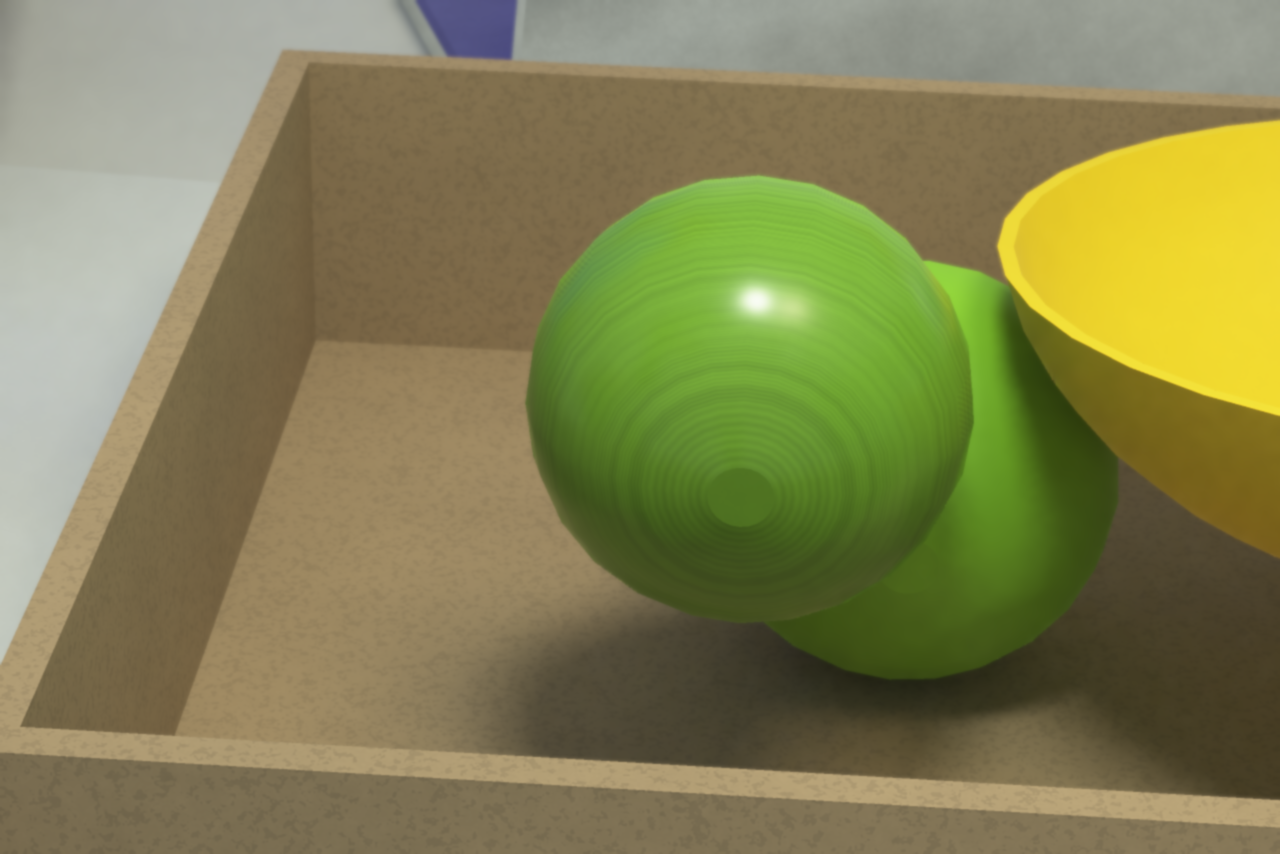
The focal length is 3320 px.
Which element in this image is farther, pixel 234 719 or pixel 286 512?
pixel 286 512

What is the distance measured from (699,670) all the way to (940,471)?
116 millimetres

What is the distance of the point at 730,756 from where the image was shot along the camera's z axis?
2.126 ft

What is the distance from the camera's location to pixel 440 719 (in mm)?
657

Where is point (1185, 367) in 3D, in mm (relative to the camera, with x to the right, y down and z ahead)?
(110, -12, 671)

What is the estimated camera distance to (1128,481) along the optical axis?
751 mm

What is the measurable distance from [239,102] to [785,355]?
16.68 inches

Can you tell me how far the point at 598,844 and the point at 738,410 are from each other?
0.083 meters

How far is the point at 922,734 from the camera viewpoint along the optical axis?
656 millimetres

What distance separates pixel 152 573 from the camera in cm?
61.9

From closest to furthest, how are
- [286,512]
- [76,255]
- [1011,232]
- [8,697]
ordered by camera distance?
[8,697], [1011,232], [286,512], [76,255]

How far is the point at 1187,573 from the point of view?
0.715 m

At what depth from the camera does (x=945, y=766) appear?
2.121 feet

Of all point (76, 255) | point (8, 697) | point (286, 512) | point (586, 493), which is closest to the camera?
point (8, 697)

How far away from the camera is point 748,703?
0.665m

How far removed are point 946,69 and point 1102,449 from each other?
0.898ft

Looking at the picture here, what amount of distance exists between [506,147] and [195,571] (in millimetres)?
160

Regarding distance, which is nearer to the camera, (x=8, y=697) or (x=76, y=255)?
(x=8, y=697)

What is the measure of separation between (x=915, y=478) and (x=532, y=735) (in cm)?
12.0

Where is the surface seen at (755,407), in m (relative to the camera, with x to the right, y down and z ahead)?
(0.019, -0.003, 0.556)

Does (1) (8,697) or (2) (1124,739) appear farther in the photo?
(2) (1124,739)

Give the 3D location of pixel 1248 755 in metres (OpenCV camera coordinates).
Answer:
(0.119, 0.064, 0.652)

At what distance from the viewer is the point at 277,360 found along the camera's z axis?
75.0cm
